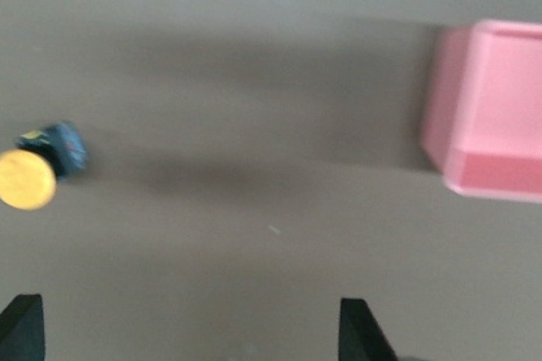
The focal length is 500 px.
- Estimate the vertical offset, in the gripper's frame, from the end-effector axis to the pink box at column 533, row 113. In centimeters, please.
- 4.5 centimeters up
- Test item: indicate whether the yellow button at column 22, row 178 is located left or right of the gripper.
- left
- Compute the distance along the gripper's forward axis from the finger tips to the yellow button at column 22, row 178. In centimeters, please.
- roughly 15.0 centimeters
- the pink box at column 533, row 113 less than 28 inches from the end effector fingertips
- yes
